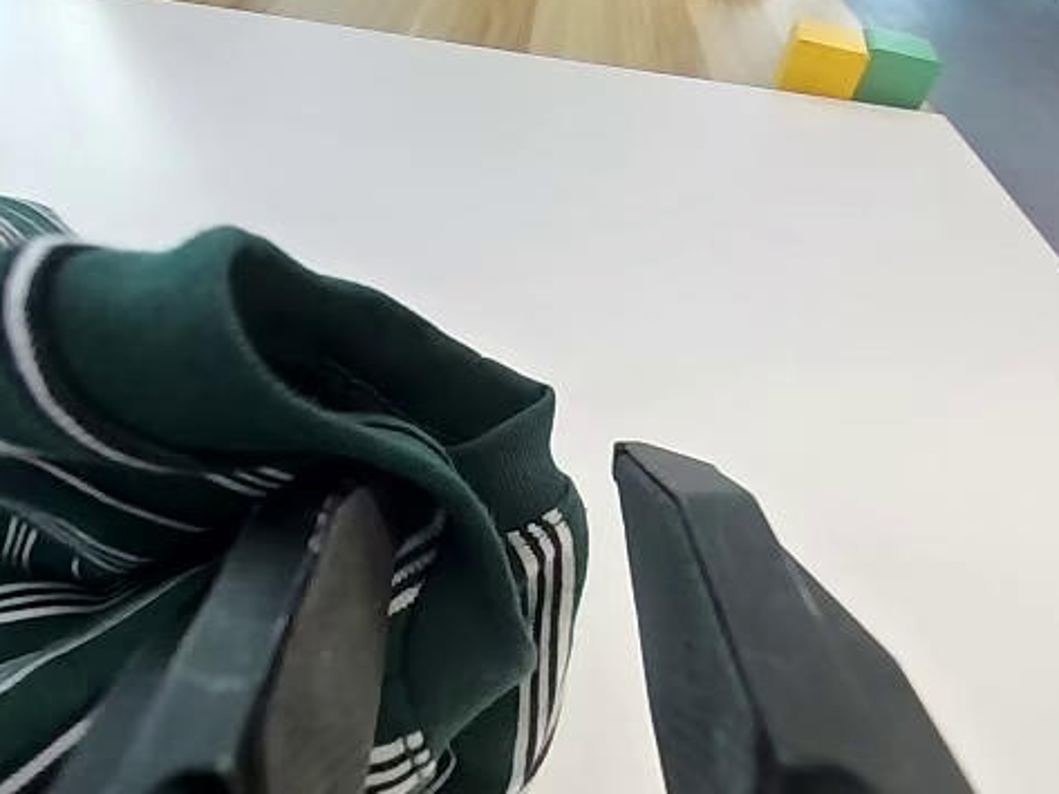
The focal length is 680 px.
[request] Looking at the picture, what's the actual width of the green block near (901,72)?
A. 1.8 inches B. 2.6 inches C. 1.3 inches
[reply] A.
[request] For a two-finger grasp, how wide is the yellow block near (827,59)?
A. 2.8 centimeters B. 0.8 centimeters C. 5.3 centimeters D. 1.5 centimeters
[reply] C.
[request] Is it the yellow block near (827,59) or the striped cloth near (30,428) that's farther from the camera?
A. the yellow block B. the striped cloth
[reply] A.
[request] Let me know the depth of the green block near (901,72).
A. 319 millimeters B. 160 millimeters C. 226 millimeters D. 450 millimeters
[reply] D.
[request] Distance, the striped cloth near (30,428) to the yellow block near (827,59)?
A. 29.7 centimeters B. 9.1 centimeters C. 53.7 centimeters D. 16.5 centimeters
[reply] C.
